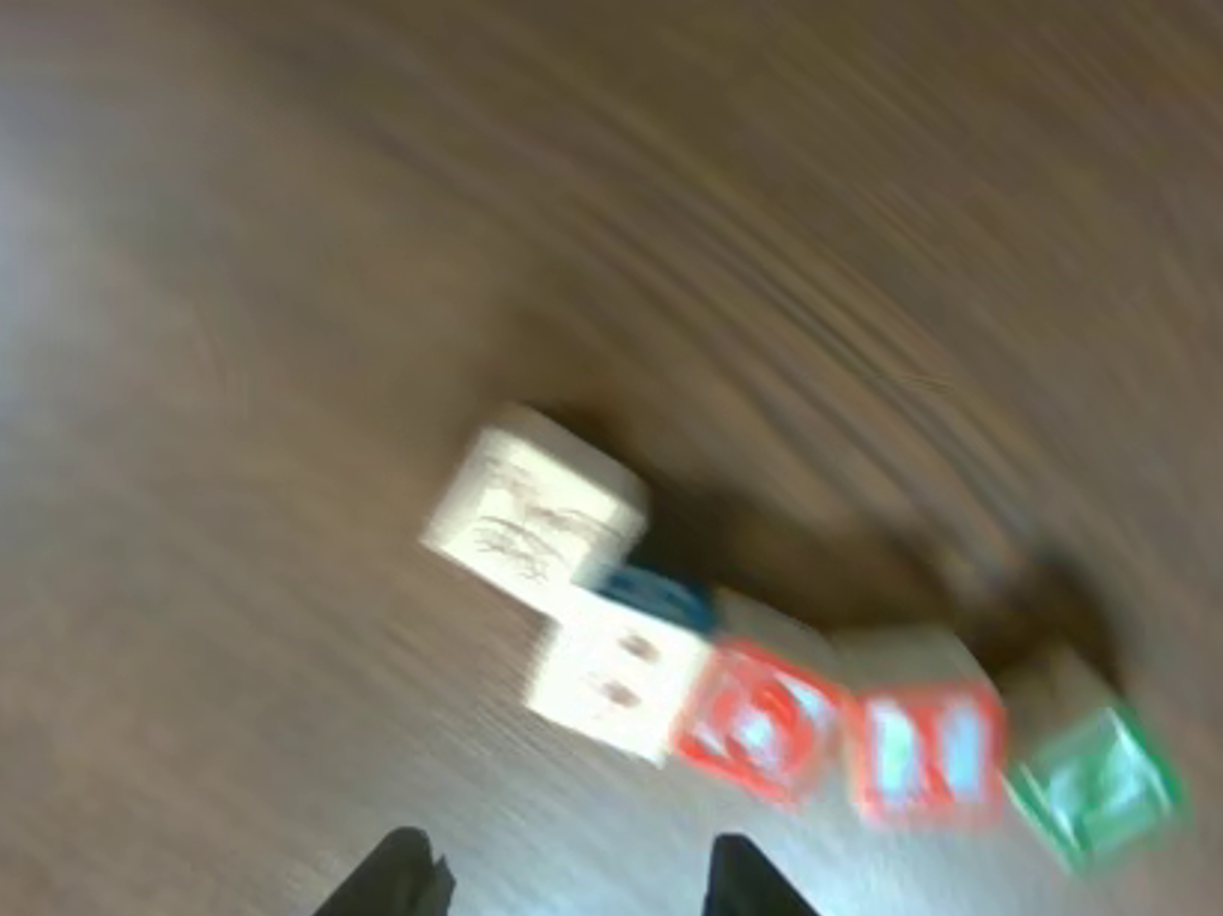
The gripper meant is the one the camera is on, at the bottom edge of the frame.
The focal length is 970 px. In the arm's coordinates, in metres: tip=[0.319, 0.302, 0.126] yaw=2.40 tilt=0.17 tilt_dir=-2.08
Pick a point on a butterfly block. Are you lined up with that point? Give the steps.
Butterfly block: at (535, 523)
Where the gripper would land: (587, 561)
Error right in the picture ≈ -0.010 m
Error up in the picture ≈ 0.007 m
Picture right, in the arm's axes = (cos(yaw), sin(yaw)) = (cos(2.40), sin(2.40)) = (-0.737, 0.675)
Picture up, in the arm's axes = (-sin(yaw), cos(yaw)) = (-0.675, -0.737)
Move = error right · picture right + error up · picture up = -0.010 · (-0.737, 0.675) + 0.007 · (-0.675, -0.737) = (0.003, -0.012) m
Goal = tip + move = (0.319, 0.302) + (0.003, -0.012) = (0.322, 0.290) m
Distance to move = √(0.003² + (-0.012)²) = 0.012 m
Lined up (within 0.02 m)? 0.012 < 0.02, so yes
